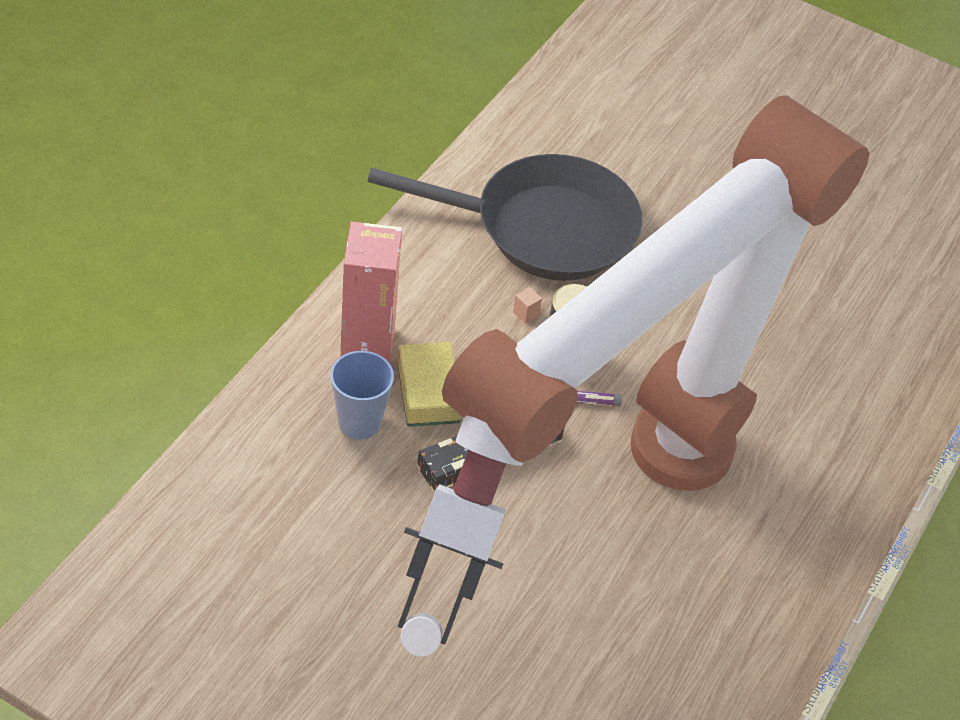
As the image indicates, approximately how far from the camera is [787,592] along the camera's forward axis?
2184mm

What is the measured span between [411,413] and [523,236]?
0.393m

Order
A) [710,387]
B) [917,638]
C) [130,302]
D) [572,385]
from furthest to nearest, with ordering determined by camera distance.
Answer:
[130,302] > [917,638] > [710,387] > [572,385]

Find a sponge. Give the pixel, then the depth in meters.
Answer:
(425, 383), 2.295 meters

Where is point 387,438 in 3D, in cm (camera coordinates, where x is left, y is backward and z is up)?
(12.3, -228.3, -10.4)

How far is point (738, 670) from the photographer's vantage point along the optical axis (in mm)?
2107

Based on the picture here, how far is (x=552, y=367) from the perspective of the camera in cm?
191.9

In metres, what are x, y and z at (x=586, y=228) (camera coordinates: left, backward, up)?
(-0.158, -2.554, 0.196)

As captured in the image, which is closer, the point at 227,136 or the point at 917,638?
the point at 917,638

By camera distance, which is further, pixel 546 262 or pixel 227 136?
pixel 227 136

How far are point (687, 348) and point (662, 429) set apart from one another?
14.0 cm

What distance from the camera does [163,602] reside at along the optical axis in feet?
6.882

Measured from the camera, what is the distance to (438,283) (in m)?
2.465

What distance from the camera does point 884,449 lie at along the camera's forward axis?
2.344m

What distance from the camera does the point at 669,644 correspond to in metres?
2.122

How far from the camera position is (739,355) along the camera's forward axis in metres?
2.125

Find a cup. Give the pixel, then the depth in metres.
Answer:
(361,392), 2.292 metres

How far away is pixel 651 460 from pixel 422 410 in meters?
0.309

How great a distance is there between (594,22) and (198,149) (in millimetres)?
1222
